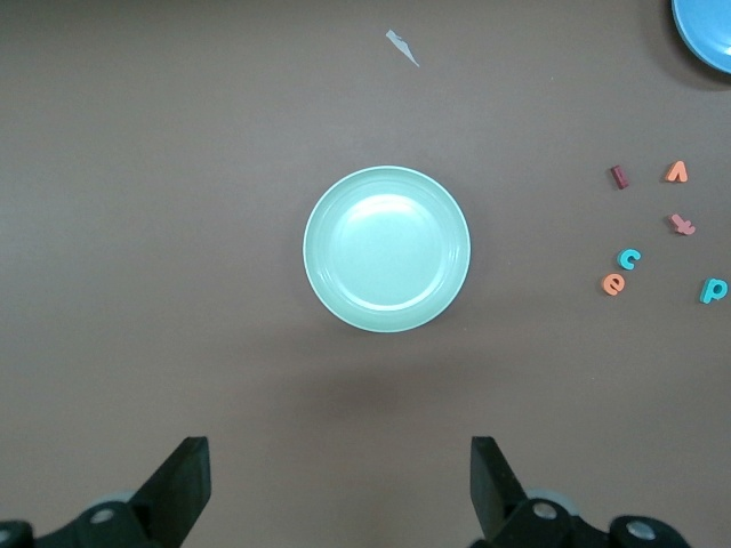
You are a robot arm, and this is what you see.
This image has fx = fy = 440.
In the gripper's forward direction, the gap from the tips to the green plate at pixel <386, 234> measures 38.3 cm.
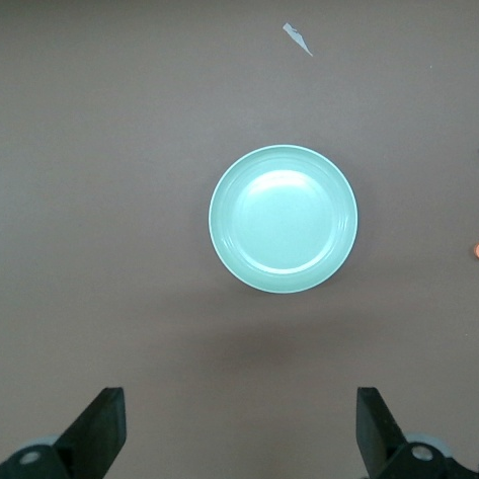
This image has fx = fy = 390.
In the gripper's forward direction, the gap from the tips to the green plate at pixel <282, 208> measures 38.1 cm.
